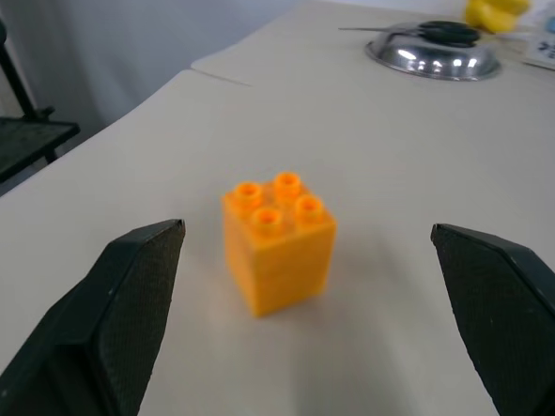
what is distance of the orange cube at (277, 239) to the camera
13.2 cm
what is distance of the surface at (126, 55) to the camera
83.0 cm
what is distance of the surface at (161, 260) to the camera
8.4 cm
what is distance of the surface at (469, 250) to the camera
8.4 cm
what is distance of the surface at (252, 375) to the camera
12.7 cm
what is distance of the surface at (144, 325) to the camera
7.3 cm
